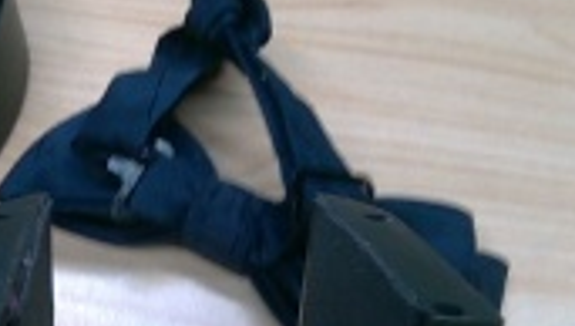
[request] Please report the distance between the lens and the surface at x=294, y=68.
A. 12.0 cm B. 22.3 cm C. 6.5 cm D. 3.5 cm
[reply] B.
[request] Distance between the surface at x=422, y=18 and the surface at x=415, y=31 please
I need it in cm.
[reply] 0.7 cm
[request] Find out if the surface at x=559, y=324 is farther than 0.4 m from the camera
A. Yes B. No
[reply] B.
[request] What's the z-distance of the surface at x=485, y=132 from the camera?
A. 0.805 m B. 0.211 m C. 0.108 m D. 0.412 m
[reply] B.
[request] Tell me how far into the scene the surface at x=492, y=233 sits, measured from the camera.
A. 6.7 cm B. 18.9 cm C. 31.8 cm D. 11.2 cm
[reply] B.
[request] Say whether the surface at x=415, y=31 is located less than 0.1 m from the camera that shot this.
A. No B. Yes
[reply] A.
